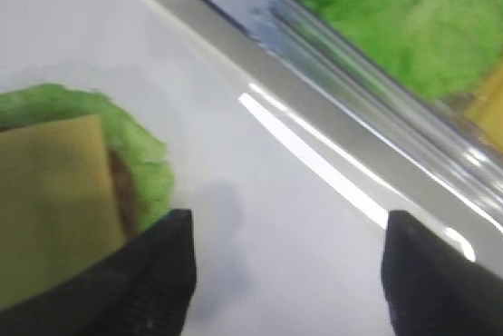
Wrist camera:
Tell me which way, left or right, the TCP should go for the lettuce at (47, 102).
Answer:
left
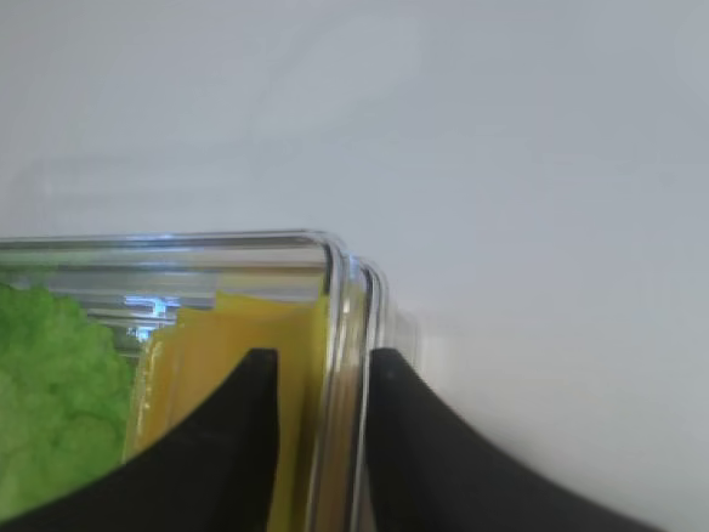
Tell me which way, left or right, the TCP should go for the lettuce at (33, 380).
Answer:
left
